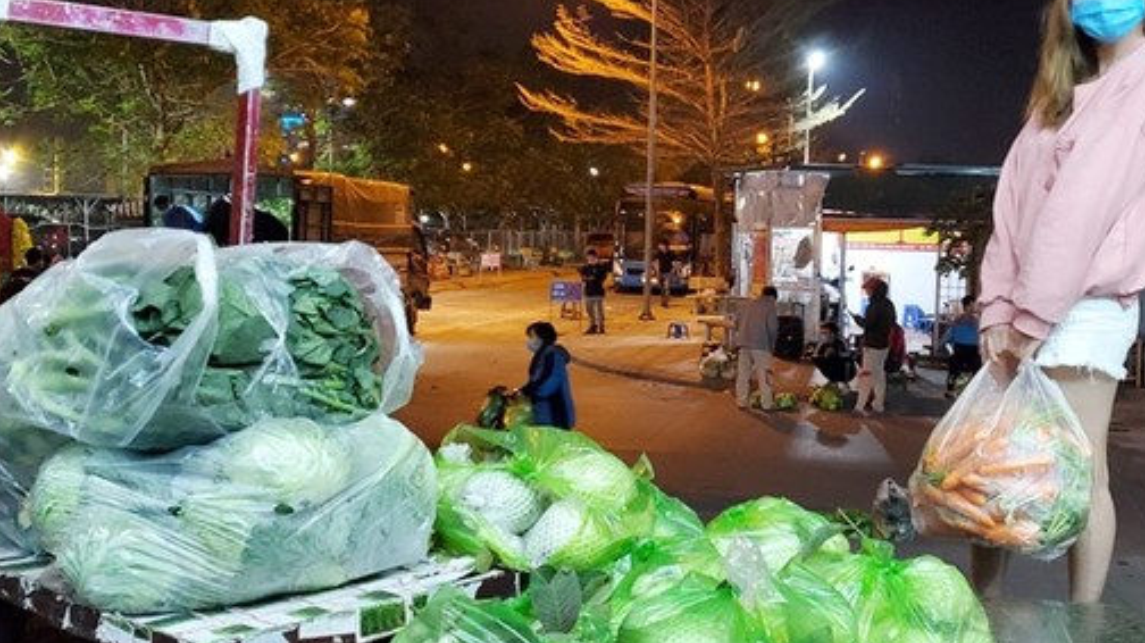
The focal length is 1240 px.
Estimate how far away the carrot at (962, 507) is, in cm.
377.5
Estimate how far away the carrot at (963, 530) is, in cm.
375.8
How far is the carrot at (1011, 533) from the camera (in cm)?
365.8
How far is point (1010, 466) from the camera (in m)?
3.69
